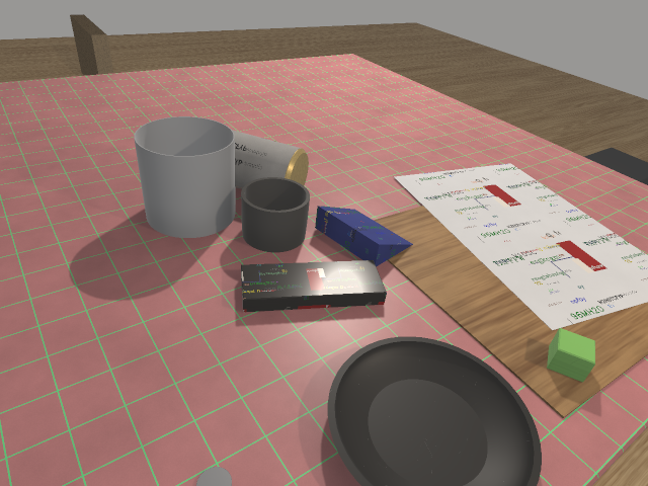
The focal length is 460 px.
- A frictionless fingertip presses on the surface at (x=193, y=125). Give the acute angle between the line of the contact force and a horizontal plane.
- 0 degrees
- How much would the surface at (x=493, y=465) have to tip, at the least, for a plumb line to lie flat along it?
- 69 degrees
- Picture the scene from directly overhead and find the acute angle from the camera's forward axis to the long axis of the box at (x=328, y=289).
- 75 degrees
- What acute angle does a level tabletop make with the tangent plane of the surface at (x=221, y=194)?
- 90 degrees
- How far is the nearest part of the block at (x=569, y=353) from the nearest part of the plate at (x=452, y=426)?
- 0.06 metres
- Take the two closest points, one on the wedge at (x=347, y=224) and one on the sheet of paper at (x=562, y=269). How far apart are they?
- 0.06 metres
